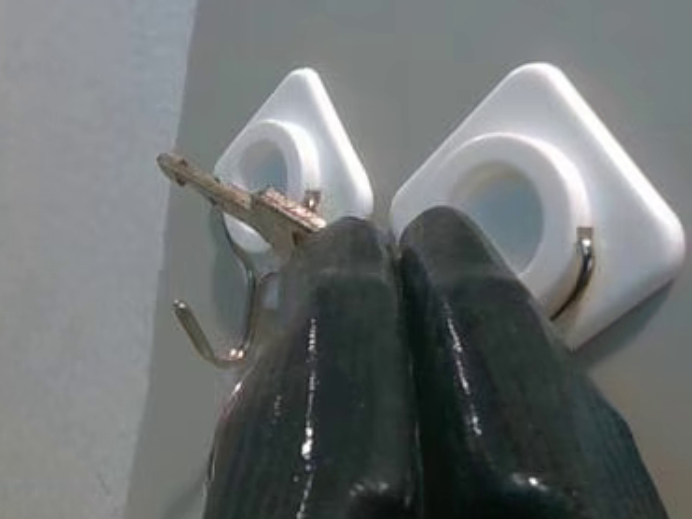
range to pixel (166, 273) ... 199 mm
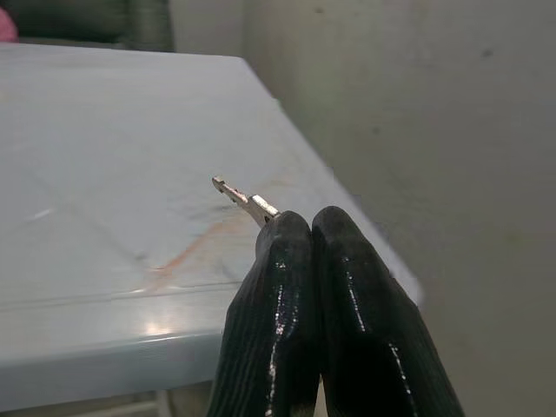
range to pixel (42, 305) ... 173 mm
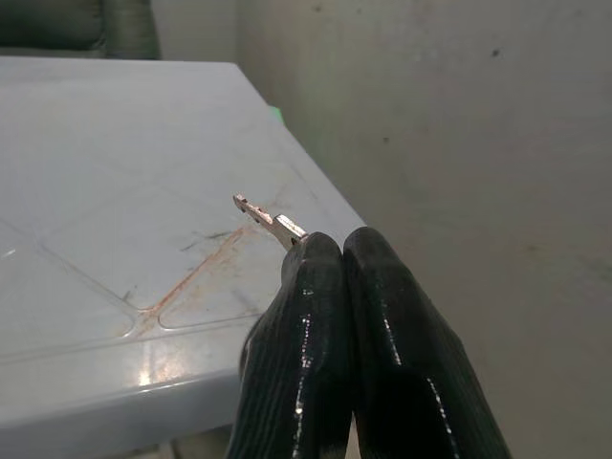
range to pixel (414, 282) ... 72 mm
